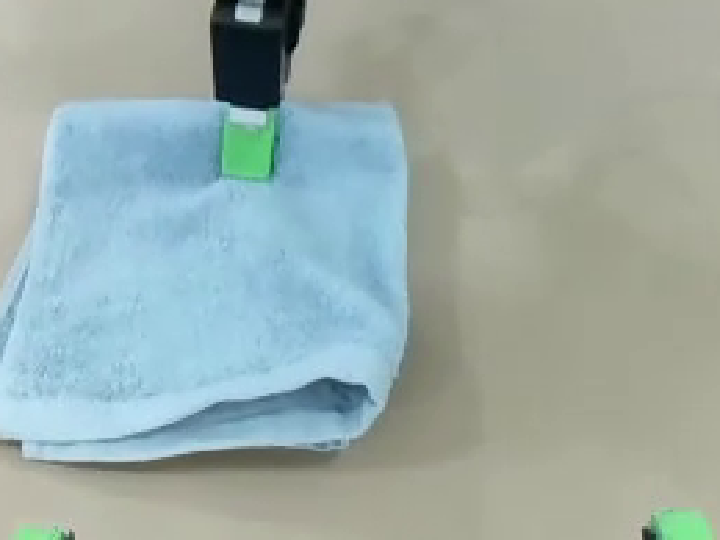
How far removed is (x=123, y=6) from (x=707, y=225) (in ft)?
1.171

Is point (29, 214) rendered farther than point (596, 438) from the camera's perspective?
Yes

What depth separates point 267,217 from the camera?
45.9 centimetres

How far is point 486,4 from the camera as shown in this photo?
0.553 metres

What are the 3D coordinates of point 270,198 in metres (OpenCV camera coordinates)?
(-0.042, -0.034, 0.466)

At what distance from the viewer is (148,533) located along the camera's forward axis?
1.229 ft

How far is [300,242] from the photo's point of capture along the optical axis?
1.471 ft

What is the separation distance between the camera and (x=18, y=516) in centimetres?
38.1

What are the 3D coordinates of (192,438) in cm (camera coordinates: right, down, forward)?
(-6.7, 6.8, 39.6)

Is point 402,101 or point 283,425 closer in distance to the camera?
point 283,425

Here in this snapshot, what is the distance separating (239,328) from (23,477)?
4.41 inches

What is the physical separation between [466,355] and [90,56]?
0.941 feet

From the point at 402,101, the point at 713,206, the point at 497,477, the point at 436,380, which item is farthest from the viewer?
the point at 402,101

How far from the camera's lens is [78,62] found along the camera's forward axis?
54.8 cm

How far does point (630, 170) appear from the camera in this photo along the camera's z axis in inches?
18.53

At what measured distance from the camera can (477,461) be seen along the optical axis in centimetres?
38.4

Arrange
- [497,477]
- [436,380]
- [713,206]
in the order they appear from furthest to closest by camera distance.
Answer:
[713,206] → [436,380] → [497,477]

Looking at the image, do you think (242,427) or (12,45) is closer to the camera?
(242,427)

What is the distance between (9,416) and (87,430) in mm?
38

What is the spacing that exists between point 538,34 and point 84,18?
26.6cm

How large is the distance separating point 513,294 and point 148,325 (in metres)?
0.160

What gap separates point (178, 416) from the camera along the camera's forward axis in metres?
0.400

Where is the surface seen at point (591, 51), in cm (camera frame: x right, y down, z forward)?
(12.5, -11.8, 52.4)
